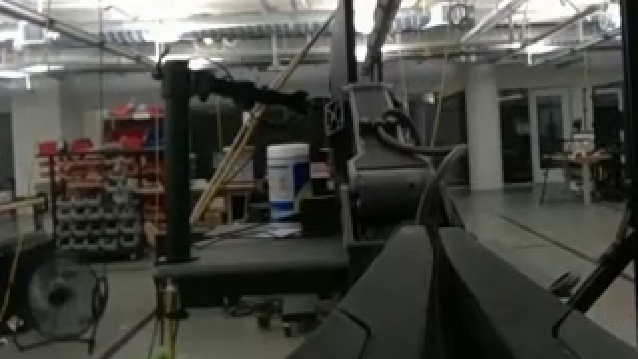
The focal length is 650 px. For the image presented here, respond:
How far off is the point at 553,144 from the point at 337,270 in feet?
12.628

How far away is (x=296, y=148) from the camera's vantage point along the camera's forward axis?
1606 millimetres

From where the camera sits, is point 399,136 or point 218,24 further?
point 218,24

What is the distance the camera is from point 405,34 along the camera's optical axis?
4609 mm

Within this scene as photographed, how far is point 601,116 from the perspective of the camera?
4.592 m

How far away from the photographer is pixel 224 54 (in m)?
4.882

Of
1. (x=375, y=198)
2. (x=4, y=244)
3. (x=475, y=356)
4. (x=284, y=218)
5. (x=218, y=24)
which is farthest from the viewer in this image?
(x=218, y=24)

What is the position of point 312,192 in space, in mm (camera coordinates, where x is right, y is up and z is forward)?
(-13, -28, 1513)

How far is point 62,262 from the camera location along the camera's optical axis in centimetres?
362.2

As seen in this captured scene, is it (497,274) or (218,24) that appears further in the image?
(218,24)

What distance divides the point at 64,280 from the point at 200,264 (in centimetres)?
266.5

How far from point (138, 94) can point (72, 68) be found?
509 mm

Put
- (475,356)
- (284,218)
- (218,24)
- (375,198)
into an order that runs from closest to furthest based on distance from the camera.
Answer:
(475,356), (375,198), (284,218), (218,24)

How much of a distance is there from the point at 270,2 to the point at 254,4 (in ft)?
0.389

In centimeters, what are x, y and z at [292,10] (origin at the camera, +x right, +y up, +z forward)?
(-19.4, 126.7, 482.1)

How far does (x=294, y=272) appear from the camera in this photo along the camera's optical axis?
1.180 meters

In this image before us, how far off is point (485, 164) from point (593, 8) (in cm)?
133.7

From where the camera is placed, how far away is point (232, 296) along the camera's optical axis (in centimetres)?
119.1

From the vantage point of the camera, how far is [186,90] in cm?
122.4

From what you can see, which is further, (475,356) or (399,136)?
(399,136)

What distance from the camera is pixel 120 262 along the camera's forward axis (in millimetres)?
4797

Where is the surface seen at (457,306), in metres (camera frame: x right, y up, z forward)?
(0.019, -0.017, 0.086)

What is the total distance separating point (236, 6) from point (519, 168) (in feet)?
7.875
